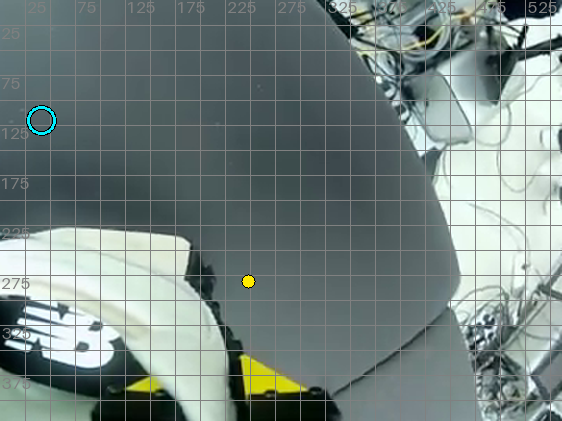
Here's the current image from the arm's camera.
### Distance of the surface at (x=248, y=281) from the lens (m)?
0.306 m.

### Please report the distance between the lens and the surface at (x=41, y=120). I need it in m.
0.253 m.

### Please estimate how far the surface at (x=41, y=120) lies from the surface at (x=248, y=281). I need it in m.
0.264 m.

